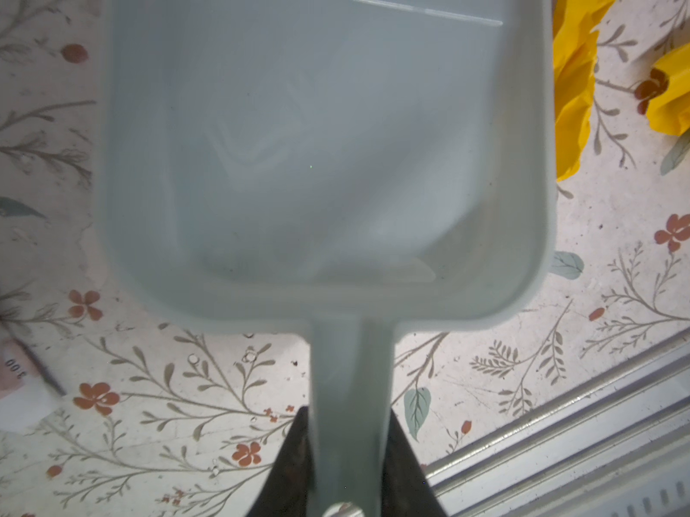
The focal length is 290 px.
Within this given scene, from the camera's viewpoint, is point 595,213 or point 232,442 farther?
point 232,442

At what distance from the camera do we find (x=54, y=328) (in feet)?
0.42

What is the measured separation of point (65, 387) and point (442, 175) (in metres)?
0.19

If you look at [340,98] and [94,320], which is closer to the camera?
[340,98]

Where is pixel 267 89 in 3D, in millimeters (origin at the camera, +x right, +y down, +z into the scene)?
(-27, -55, 101)

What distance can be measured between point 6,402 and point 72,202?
87mm

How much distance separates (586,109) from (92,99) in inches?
6.81

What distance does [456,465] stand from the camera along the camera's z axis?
0.17 m

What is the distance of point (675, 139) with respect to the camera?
127mm

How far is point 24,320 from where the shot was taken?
0.414 feet

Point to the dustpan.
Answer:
(322, 156)

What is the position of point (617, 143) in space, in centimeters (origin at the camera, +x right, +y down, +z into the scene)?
(11.7, -4.6, 12.5)

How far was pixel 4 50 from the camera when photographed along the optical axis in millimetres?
98

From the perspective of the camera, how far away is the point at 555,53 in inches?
4.04

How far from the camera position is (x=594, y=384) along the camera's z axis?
0.541 feet

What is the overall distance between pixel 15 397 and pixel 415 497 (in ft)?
0.55

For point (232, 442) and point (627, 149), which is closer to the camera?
point (627, 149)

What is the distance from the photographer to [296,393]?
0.488 feet
